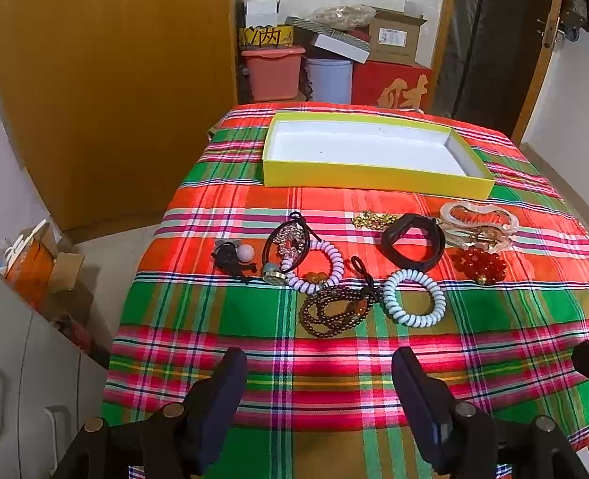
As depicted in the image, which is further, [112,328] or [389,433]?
[112,328]

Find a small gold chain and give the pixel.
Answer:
(375, 219)

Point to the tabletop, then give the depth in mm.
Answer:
(490,352), 177 mm

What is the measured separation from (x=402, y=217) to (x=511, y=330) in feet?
0.48

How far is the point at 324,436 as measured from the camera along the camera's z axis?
0.15 m

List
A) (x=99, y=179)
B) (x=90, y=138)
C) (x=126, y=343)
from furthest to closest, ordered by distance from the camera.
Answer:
(x=99, y=179) > (x=90, y=138) > (x=126, y=343)

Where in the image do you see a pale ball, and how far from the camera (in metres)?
(246, 253), 0.242 metres

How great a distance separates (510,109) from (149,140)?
219.8 cm

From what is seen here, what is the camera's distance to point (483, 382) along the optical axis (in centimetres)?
16.0

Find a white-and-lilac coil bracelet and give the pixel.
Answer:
(318, 264)

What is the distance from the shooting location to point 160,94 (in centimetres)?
69.1

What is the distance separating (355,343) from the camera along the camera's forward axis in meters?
0.19

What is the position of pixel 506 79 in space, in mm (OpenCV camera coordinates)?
(1458, -1229, 1443)

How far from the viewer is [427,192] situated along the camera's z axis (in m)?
0.32

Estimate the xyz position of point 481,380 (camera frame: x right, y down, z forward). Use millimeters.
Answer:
(136, 100, 162)

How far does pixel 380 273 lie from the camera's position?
0.24m

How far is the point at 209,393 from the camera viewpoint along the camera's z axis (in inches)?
3.08

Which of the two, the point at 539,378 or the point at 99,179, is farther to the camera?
the point at 99,179

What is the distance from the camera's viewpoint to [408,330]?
196 mm

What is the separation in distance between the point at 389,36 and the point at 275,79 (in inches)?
21.24

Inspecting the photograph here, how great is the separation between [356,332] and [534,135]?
7.414 ft

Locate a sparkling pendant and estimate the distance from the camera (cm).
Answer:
(290,241), 25.4 cm
